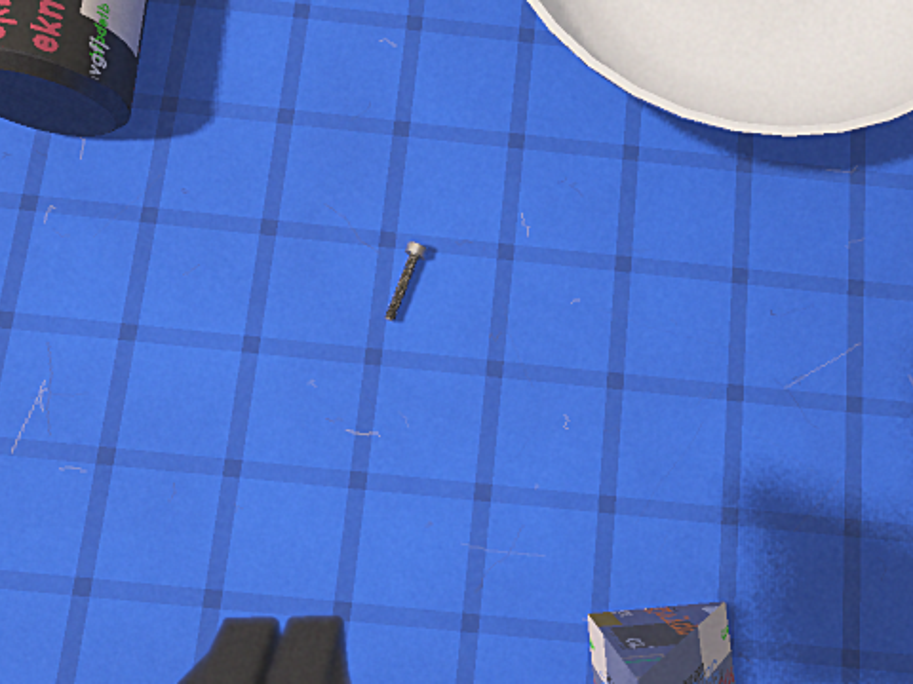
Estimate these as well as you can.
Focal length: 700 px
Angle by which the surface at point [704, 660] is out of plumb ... 35°
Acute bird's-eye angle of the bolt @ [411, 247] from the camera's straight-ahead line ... 24°
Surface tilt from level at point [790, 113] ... 47°
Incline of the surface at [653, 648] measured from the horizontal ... 90°
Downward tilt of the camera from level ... 81°
